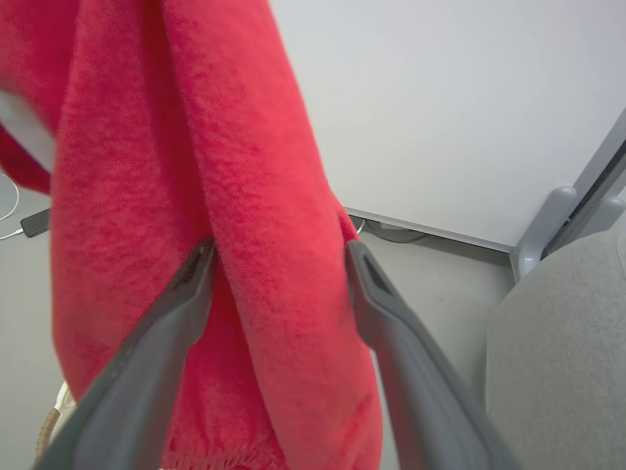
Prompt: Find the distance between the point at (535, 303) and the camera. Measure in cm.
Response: roughly 39.7 cm

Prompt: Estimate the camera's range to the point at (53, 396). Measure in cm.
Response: roughly 48.1 cm

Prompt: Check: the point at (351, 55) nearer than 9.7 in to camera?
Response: no

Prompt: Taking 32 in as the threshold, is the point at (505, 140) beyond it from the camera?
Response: no

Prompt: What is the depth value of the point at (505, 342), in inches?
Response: roughly 16.8 in

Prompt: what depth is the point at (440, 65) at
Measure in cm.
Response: roughly 52.3 cm

